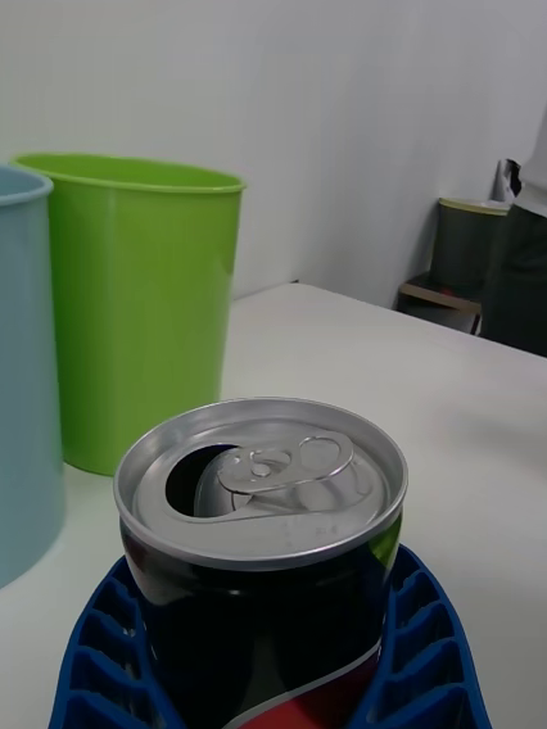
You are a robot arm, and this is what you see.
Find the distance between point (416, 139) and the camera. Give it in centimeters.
Roughly 119.2 centimeters
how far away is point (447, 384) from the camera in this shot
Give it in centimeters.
Roughly 63.2 centimeters
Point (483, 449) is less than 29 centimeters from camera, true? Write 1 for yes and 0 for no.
0
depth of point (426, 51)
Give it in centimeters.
Roughly 106.5 centimeters
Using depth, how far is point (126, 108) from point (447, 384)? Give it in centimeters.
Roughly 48.1 centimeters
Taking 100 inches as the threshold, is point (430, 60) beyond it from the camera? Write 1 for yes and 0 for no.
0
